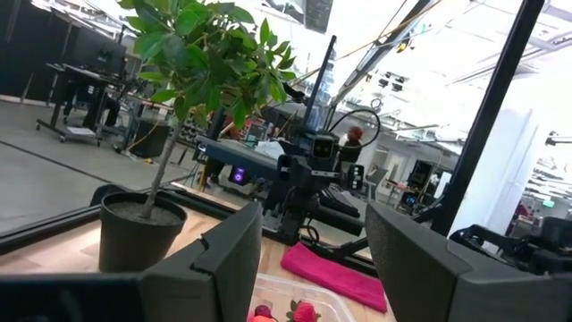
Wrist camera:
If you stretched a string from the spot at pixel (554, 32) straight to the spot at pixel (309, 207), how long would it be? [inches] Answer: 140.4
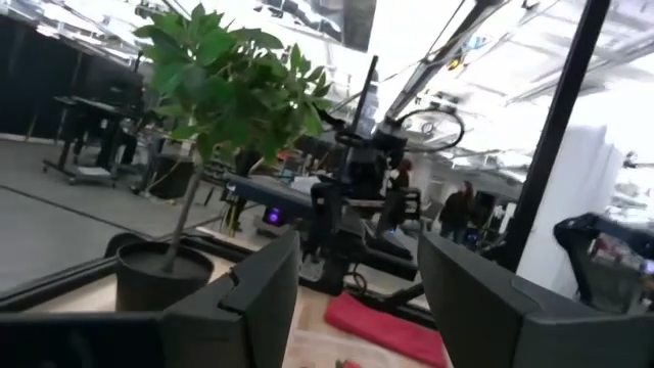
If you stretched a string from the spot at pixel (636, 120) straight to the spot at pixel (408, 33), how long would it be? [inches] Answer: 94.4
